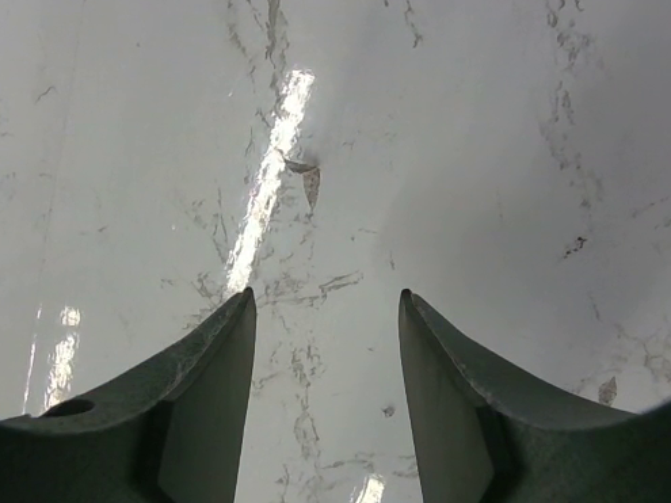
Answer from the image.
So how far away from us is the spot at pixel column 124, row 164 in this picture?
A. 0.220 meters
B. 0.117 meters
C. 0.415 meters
A
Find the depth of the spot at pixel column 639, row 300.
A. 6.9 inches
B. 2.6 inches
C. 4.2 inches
A
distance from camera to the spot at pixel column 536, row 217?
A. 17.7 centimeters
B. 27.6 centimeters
A
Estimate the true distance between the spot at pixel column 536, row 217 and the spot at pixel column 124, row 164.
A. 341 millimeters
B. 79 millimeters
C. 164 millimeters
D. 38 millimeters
C
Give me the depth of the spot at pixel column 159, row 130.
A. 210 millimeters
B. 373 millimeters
A
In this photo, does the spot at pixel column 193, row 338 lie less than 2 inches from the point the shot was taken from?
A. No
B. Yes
A
